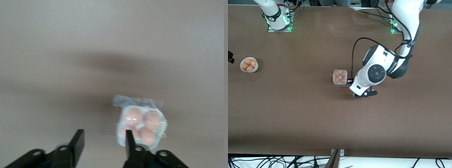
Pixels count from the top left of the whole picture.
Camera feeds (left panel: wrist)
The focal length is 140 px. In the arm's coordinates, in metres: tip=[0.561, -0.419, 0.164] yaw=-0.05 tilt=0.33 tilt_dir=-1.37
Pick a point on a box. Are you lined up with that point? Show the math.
Box: at (141, 126)
Going straight down, the gripper lands at: (102, 83)
Gap right in the image ≈ 0.091 m
Gap up in the image ≈ -0.103 m
Image right, in the arm's axes = (cos(yaw), sin(yaw)) = (cos(-0.05), sin(-0.05)) = (0.999, -0.050)
Image up, in the arm's axes = (-sin(yaw), cos(yaw)) = (0.050, 0.999)
Move = gap right × image right + gap up × image up = 0.091 × (0.999, -0.050) + (-0.103) × (0.050, 0.999) = (0.086, -0.107) m
Target = tip + move = (0.561, -0.419) + (0.086, -0.107) = (0.647, -0.526) m
Distance to move = √(0.086² + (-0.107)²) = 0.137 m
Lined up (within 0.02 m)? 0.137 ≥ 0.02, so no
